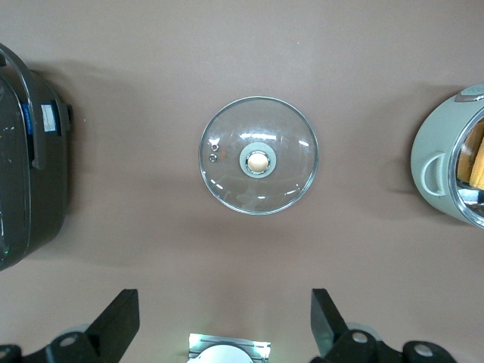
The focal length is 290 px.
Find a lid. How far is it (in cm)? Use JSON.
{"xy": [258, 155], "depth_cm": 56.1}
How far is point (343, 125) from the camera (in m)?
0.57
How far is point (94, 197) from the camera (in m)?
0.62
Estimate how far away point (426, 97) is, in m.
0.56
